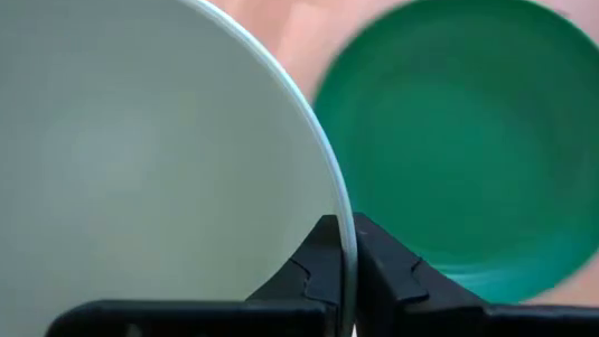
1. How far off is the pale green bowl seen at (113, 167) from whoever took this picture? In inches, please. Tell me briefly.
Looks like 5.0 in.
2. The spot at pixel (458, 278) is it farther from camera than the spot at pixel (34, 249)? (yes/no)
yes
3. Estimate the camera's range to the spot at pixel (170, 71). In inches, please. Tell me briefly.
Close to 4.3 in.
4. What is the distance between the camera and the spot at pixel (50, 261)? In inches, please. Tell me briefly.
5.2 in from the camera.
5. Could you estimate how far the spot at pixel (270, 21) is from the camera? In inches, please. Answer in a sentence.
The spot at pixel (270, 21) sits about 13.5 in away.
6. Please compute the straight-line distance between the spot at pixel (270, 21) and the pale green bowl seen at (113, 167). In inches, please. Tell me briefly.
approx 10.2 in
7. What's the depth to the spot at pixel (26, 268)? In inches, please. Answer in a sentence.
It's 5.2 in away.
